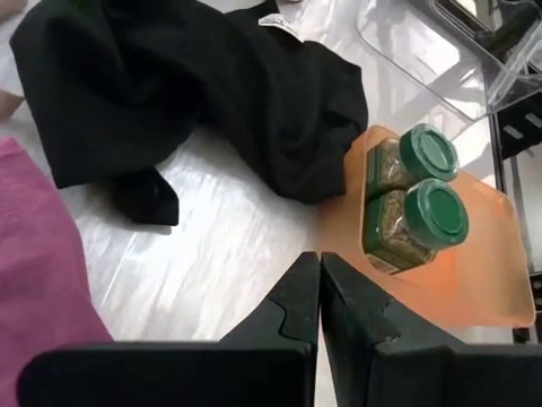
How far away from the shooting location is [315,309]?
0.227 feet

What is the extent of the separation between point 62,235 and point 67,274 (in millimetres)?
16

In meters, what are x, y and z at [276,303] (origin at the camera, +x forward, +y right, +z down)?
(0.072, 0.001, 0.020)

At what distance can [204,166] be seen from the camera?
0.28m

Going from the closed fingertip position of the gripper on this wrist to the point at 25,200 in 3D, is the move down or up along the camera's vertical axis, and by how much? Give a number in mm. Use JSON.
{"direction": "up", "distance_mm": 21}

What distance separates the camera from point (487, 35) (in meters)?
0.59

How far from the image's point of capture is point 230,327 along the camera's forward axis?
246 millimetres

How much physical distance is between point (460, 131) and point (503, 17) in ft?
0.83

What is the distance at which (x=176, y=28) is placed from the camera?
25.4cm

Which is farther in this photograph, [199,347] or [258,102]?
[258,102]

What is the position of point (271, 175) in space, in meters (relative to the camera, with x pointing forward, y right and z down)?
(0.288, 0.001, -0.022)

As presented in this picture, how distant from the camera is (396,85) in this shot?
45.5cm

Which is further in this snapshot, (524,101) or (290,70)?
(524,101)

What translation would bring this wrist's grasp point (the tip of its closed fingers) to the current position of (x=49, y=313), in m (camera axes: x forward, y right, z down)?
(0.039, -0.103, 0.024)

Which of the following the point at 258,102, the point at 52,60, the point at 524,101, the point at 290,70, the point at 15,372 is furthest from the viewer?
the point at 524,101

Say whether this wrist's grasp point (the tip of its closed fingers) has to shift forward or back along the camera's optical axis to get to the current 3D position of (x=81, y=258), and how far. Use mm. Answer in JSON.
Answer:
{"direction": "forward", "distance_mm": 65}

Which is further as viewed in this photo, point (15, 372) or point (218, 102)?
point (218, 102)

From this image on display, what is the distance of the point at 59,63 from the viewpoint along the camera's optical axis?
0.684ft

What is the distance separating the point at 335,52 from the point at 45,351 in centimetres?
39.6

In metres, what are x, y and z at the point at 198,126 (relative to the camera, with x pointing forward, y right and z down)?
(0.295, -0.058, -0.062)

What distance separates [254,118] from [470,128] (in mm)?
367

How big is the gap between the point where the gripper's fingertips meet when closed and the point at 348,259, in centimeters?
14.7

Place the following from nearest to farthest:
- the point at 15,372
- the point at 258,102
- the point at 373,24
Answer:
the point at 15,372 < the point at 258,102 < the point at 373,24

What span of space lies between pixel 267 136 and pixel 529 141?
2.291 ft

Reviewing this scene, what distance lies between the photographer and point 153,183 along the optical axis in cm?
23.9

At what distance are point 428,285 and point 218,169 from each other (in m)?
0.22

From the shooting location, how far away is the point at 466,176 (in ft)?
1.09
